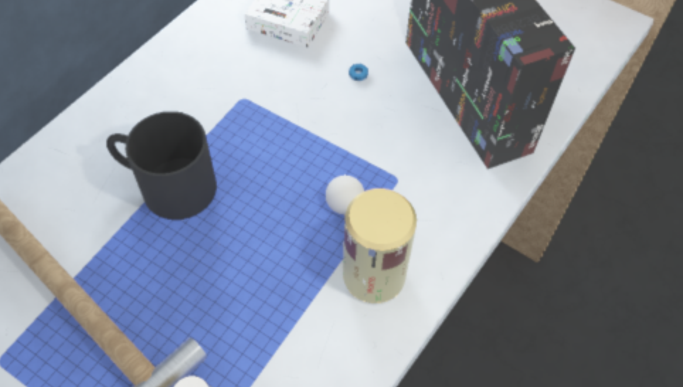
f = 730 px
1. At what distance from the camera does the box at (483,43) appear? Answer in a sentence.
The box at (483,43) appears at a camera distance of 754 millimetres.
2. Tell me the distance from the viewpoint to the can at (377,244). Answer in a sentence.
Along the camera's viewing axis, the can at (377,244) is 652 millimetres out.
3. For this image, determine the depth of the hammer at (97,325). Answer in a sentence.
The camera is separated from the hammer at (97,325) by 706 millimetres.
